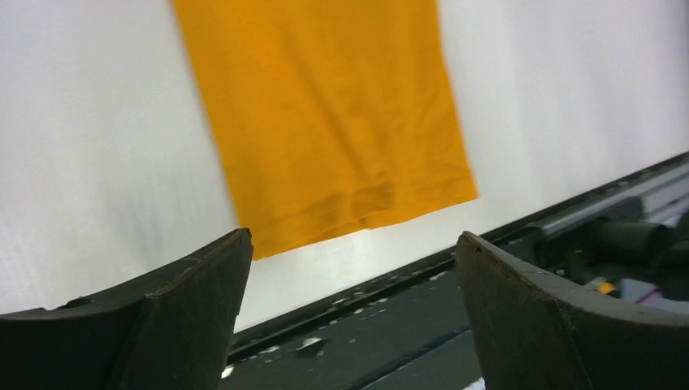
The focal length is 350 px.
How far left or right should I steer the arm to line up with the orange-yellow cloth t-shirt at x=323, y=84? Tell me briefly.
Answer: Estimate: 2.1 centimeters to the left.
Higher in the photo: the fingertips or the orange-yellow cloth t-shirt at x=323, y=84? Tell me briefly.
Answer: The orange-yellow cloth t-shirt at x=323, y=84 is higher in the photo.
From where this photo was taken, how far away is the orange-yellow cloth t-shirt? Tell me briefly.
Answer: Somewhere near 26.6 centimeters.
